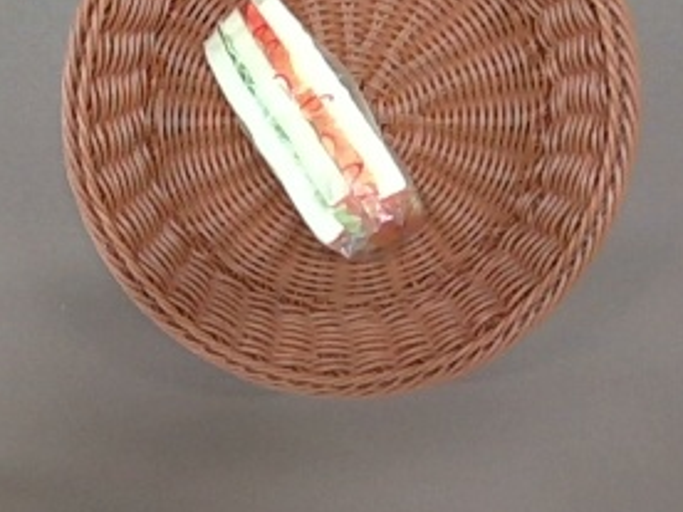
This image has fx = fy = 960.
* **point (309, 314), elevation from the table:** 17 millimeters
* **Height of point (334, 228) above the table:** 127 millimeters
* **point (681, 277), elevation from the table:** 0 millimeters
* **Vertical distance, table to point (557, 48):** 21 millimeters
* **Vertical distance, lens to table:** 558 millimeters
